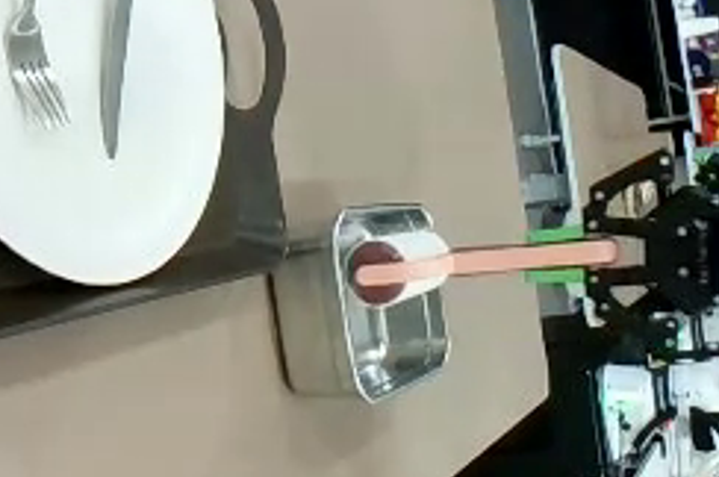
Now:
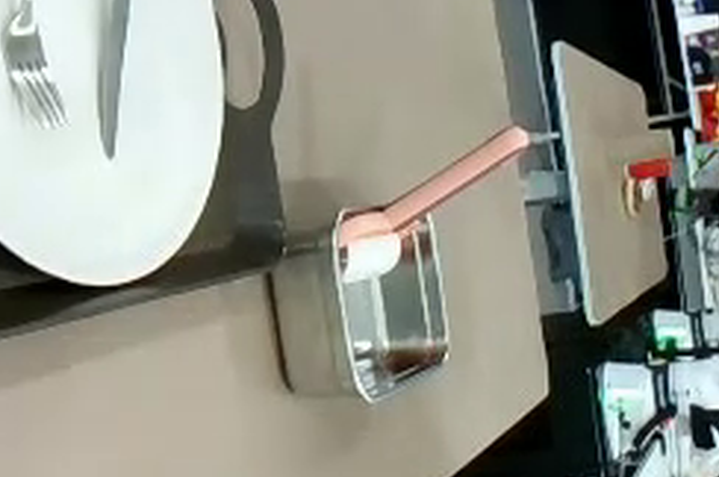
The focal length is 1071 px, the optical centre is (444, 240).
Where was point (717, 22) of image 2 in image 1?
[717, 25]
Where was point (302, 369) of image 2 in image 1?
[302, 370]
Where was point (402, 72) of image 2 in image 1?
[402, 74]
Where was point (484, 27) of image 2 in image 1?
[484, 30]
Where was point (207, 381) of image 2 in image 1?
[208, 381]
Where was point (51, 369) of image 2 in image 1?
[53, 369]
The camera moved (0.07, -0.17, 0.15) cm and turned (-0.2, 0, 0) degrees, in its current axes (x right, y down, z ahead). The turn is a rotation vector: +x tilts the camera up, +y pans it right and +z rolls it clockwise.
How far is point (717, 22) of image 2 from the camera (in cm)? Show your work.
Match in image 1: (717, 25)
Lens distortion: too large to triangulate
Depth ~ 440.5 cm
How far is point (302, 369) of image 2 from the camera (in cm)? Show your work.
Match in image 1: (302, 370)
Lens distortion: small
Without the rotation = (302, 370) rotated by (0.2, 0, 0) degrees = (302, 366)
Parallax in y = 366 - 369 = -3 px, too small to triangulate
Depth ~ 67.3 cm
